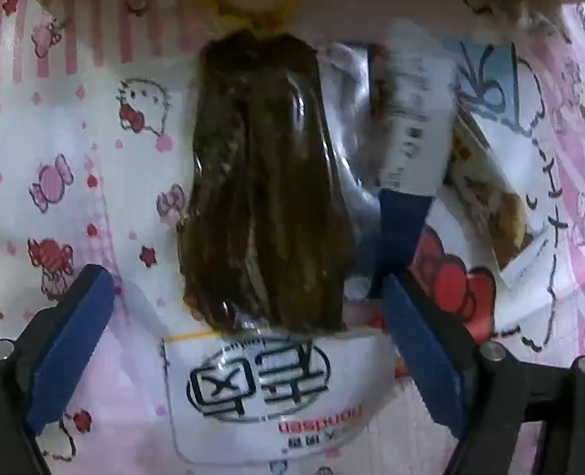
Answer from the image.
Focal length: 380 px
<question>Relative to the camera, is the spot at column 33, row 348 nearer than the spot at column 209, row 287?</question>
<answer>yes</answer>
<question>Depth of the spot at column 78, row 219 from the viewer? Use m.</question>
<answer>0.098 metres</answer>
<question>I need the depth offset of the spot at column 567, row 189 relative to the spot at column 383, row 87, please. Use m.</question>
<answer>0.049 metres</answer>
